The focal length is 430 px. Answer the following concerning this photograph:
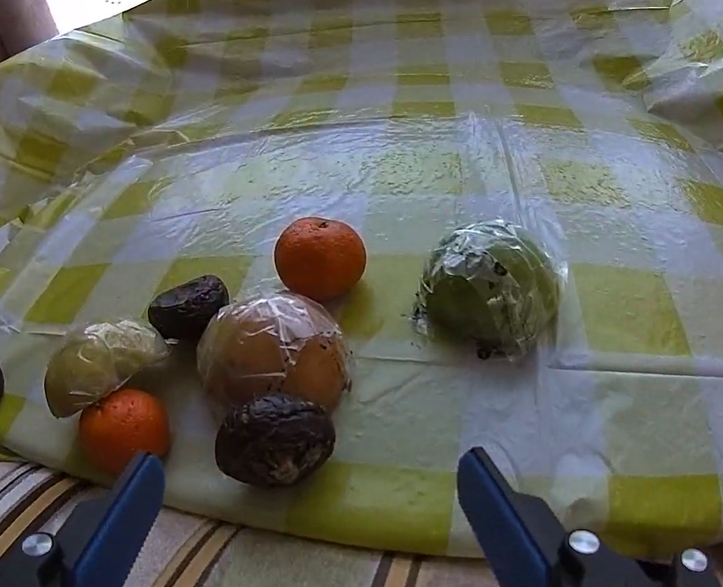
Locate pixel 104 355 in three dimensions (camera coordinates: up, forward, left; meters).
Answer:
(-0.022, 0.142, 0.098)

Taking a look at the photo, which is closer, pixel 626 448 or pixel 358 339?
pixel 626 448

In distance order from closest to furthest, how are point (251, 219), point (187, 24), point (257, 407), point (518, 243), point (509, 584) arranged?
point (509, 584) → point (257, 407) → point (518, 243) → point (251, 219) → point (187, 24)

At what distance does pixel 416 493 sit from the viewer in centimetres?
13.4

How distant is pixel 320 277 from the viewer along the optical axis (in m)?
0.186

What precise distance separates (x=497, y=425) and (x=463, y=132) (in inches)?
9.45

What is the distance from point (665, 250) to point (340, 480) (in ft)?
0.700

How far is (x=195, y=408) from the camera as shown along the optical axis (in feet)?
0.555

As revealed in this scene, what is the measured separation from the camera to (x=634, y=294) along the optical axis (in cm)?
18.3

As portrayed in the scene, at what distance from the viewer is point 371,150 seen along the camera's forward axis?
0.309 meters

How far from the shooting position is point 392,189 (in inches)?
10.42

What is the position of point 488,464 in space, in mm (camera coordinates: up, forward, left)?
(-42, 98, -33)

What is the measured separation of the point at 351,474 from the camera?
0.466 feet

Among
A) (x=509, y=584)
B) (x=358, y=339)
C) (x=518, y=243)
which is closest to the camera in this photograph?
(x=509, y=584)

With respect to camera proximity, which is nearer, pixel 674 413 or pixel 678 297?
pixel 674 413

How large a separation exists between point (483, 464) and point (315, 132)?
0.314 metres

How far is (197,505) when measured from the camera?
0.455ft

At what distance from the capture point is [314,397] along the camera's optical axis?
152 mm

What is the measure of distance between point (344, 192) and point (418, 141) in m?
0.083

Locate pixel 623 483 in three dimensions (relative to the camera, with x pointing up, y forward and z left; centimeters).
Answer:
(-6.4, 12.3, -9.7)

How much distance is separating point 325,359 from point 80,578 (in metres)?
0.113

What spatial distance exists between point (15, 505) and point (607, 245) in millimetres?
326

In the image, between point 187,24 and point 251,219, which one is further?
point 187,24
